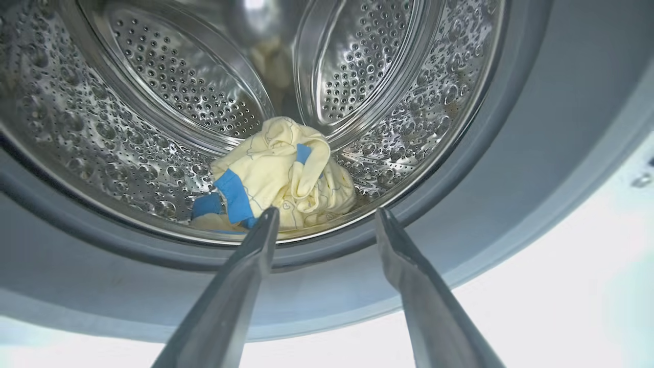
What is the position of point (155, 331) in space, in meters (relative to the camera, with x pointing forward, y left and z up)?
(0.169, 0.118, -0.105)

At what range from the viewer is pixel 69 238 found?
0.508ft

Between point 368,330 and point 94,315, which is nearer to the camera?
point 94,315

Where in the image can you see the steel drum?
[357, 67]

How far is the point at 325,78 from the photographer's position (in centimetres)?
42.9

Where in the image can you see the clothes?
[275,174]

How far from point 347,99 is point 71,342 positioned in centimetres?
43.8

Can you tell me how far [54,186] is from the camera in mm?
161

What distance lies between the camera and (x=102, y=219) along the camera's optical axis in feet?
0.597

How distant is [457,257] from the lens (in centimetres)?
15.0

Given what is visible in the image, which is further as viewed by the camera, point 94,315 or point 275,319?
point 275,319

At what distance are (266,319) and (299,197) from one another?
0.422 feet

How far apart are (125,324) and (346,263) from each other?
15.8cm

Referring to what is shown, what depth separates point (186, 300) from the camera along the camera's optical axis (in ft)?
0.600

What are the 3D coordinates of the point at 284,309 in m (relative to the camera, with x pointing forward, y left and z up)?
(0.195, 0.033, -0.102)

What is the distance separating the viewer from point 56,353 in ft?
0.553

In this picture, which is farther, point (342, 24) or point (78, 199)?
point (342, 24)

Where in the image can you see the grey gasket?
(501, 159)

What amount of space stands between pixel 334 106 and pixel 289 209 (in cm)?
24.7

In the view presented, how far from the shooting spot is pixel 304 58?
15.84 inches
